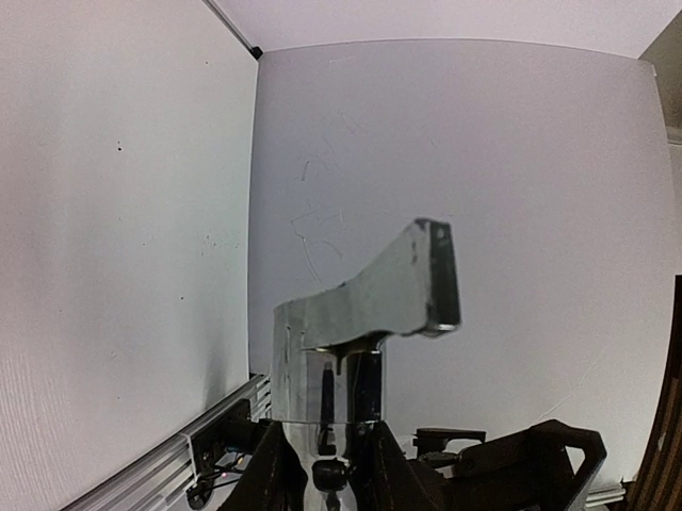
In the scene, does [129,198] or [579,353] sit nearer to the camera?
[129,198]

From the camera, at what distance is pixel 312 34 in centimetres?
71.1

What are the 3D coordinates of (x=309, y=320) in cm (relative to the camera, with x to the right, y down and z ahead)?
(-0.5, 1.7, 8.3)

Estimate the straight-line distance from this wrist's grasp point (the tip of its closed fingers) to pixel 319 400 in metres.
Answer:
0.023

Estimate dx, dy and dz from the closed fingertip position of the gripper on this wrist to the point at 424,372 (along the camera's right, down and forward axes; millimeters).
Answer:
(187, 196, 597)

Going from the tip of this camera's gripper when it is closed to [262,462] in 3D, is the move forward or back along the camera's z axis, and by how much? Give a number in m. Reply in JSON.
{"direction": "back", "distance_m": 0.023}

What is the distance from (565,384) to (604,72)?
0.700 m

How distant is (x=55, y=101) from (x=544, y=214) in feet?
2.606

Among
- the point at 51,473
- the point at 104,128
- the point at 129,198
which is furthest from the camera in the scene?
the point at 129,198

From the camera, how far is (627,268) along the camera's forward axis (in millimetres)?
591

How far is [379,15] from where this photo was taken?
63.0cm

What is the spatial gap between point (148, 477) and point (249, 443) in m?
0.205

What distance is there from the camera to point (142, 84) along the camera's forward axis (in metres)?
0.392

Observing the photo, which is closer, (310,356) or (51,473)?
(310,356)

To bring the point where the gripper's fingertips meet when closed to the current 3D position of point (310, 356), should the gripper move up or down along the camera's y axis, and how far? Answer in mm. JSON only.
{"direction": "up", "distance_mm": 28}

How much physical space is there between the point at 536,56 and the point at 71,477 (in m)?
1.062

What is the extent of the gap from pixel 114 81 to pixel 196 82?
188 millimetres

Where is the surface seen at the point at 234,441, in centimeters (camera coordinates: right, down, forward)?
(-16.9, 33.4, 55.7)

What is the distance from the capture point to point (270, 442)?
7.9cm

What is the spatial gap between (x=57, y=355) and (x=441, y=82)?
0.798 metres

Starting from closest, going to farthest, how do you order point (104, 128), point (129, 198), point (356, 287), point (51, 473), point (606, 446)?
point (356, 287) < point (51, 473) < point (104, 128) < point (129, 198) < point (606, 446)

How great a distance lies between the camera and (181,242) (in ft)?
1.657

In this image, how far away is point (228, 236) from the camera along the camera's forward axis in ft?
2.139

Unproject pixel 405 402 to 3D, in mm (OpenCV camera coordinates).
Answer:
(152, 318, 697)

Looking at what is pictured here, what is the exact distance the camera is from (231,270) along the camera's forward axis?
0.664 m

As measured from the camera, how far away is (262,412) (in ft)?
2.448

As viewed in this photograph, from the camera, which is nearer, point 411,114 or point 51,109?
point 51,109
